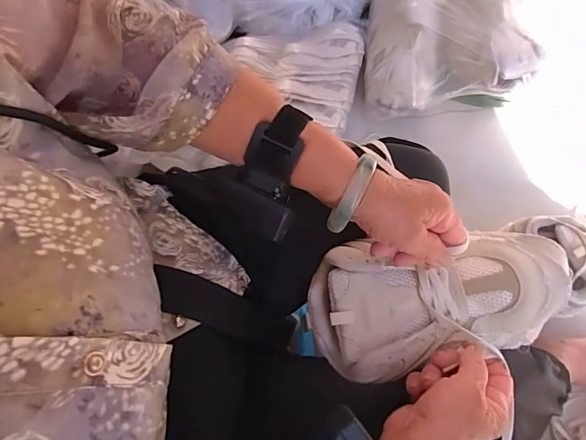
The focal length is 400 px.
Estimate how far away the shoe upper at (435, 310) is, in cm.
37.0
